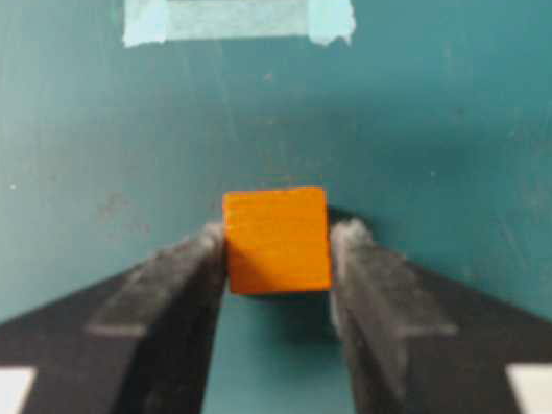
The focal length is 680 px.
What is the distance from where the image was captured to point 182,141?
187 millimetres

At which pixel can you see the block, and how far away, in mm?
(278,239), 156 mm

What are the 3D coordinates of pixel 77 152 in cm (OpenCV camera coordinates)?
(-5.4, -1.5, 18.6)

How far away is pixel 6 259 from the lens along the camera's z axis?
0.18 m

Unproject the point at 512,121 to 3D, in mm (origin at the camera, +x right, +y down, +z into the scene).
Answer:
(66, -24, 188)

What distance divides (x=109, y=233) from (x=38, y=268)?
0.068 feet

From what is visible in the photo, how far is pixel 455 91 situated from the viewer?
18.9 centimetres

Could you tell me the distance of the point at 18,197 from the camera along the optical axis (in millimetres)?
184

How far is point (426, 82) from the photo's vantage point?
190mm

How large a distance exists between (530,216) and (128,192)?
0.358 ft

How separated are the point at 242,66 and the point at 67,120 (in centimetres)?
5.1

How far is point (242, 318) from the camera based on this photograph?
17.9 centimetres

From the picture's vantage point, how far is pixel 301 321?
17.8 centimetres

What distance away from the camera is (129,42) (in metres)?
0.19

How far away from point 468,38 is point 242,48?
0.06 metres
